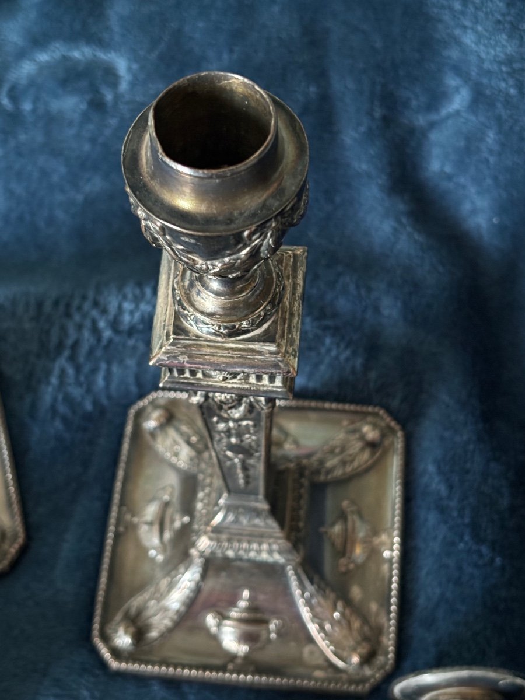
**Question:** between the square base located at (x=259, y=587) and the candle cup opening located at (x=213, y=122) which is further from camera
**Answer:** square base

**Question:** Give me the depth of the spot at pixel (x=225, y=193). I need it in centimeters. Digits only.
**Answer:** 24.4

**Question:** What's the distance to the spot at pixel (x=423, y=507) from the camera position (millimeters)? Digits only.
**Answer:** 399

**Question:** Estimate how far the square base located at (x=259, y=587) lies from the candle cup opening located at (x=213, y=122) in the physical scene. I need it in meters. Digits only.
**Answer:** 0.169

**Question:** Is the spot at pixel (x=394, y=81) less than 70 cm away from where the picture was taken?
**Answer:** yes

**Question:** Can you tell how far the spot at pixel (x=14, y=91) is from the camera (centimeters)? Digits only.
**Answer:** 42.4

